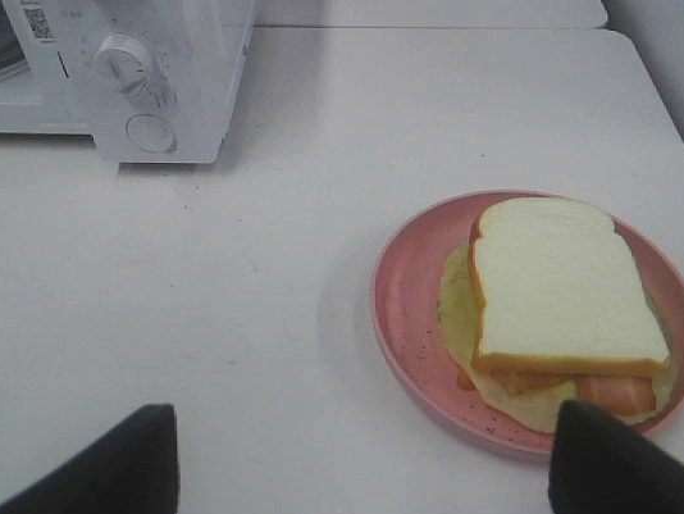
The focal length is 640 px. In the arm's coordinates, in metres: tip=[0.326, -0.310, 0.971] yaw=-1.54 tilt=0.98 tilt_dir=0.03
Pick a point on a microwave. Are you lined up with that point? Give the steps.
Microwave: pixel (138, 76)
Going straight down, the gripper lands: below the picture
Error right in the picture ≈ -0.147 m
Error up in the picture ≈ 0.327 m
Picture right, in the arm's axes = (cos(yaw), sin(yaw)) = (cos(-1.54), sin(-1.54)) = (0.031, -1.000)
Picture up, in the arm's axes = (-sin(yaw), cos(yaw)) = (1.000, 0.031)
Move = error right × picture right + error up × picture up = -0.147 × (0.031, -1.000) + 0.327 × (1.000, 0.031) = (0.322, 0.157) m
New position = tip + move = (0.326, -0.310) + (0.322, 0.157) = (0.648, -0.153) m
Length of the move = √(0.322² + 0.157²) = 0.358 m
Lined up (within 0.02 m)? 0.358 ≥ 0.02, so no
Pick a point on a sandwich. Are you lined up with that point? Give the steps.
Sandwich: pixel (551, 321)
Going straight down, the gripper lands: below the picture
Error right in the picture ≈ 0.116 m
Error up in the picture ≈ 0.154 m
Picture right, in the arm's axes = (cos(yaw), sin(yaw)) = (cos(-1.54), sin(-1.54)) = (0.031, -1.000)
Picture up, in the arm's axes = (-sin(yaw), cos(yaw)) = (1.000, 0.031)
Move = error right × picture right + error up × picture up = 0.116 × (0.031, -1.000) + 0.154 × (1.000, 0.031) = (0.158, -0.111) m
New position = tip + move = (0.326, -0.310) + (0.158, -0.111) = (0.484, -0.421) m
Length of the move = √(0.158² + (-0.111)²) = 0.193 m
Lined up (within 0.02 m)? 0.193 ≥ 0.02, so no
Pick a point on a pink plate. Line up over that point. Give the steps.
Pink plate: pixel (411, 262)
Going straight down, the gripper lands: below the picture
Error right in the picture ≈ 0.042 m
Error up in the picture ≈ 0.231 m
Picture right, in the arm's axes = (cos(yaw), sin(yaw)) = (cos(-1.54), sin(-1.54)) = (0.031, -1.000)
Picture up, in the arm's axes = (-sin(yaw), cos(yaw)) = (1.000, 0.031)
Move = error right × picture right + error up × picture up = 0.042 × (0.031, -1.000) + 0.231 × (1.000, 0.031) = (0.232, -0.035) m
New position = tip + move = (0.326, -0.310) + (0.232, -0.035) = (0.558, -0.345) m
Length of the move = √(0.232² + (-0.035)²) = 0.235 m
Lined up to begin with (within 0.02 m)? 0.235 ≥ 0.02, so no
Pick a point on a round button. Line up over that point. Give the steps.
Round button: pixel (150, 133)
Going straight down, the gripper lands: below the picture
Error right in the picture ≈ -0.157 m
Error up in the picture ≈ 0.338 m
Picture right, in the arm's axes = (cos(yaw), sin(yaw)) = (cos(-1.54), sin(-1.54)) = (0.031, -1.000)
Picture up, in the arm's axes = (-sin(yaw), cos(yaw)) = (1.000, 0.031)
Move = error right × picture right + error up × picture up = -0.157 × (0.031, -1.000) + 0.338 × (1.000, 0.031) = (0.333, 0.167) m
New position = tip + move = (0.326, -0.310) + (0.333, 0.167) = (0.659, -0.143) m
Length of the move = √(0.333² + 0.167²) = 0.373 m
Lined up to begin with (within 0.02 m)? 0.373 ≥ 0.02, so no
